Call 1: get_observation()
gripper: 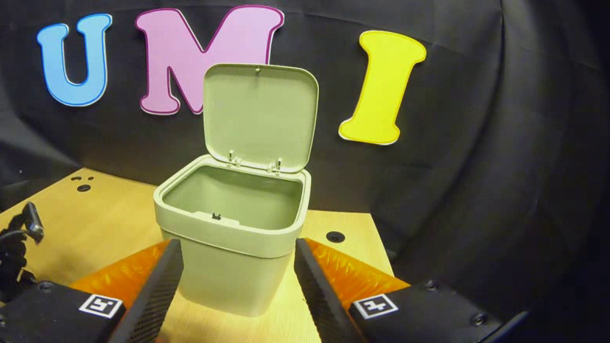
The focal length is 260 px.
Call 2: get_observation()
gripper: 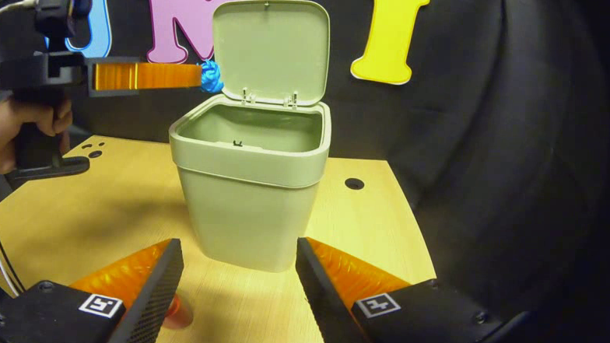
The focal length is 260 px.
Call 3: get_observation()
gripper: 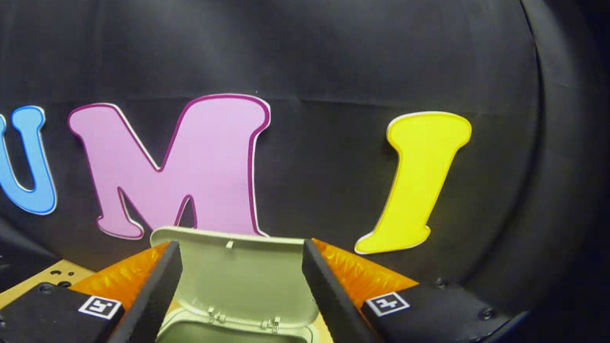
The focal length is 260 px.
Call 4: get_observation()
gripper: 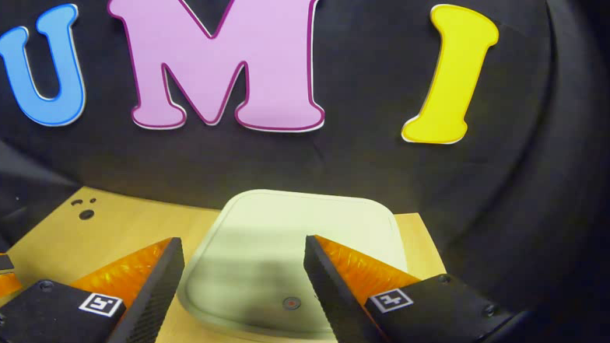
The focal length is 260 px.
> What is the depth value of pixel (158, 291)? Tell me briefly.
In camera coordinates, pixel (158, 291) has a depth of 9 cm.
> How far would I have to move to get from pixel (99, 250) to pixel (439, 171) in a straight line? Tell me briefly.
A string stretched from pixel (99, 250) to pixel (439, 171) would measure 85 cm.
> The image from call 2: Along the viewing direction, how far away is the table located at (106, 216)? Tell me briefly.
The distance from the camera to the table located at (106, 216) is 45 cm.
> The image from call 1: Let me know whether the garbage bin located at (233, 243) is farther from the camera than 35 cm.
no
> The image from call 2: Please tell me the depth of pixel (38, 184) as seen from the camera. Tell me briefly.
The camera is separated from pixel (38, 184) by 44 cm.
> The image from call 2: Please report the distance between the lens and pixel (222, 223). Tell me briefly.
Along the camera's viewing axis, pixel (222, 223) is 35 cm out.
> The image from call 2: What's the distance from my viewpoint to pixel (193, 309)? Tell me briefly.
The distance between the lens and pixel (193, 309) is 34 cm.
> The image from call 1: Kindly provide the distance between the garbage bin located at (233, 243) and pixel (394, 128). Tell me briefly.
Straight-line distance, the garbage bin located at (233, 243) to pixel (394, 128): 47 cm.
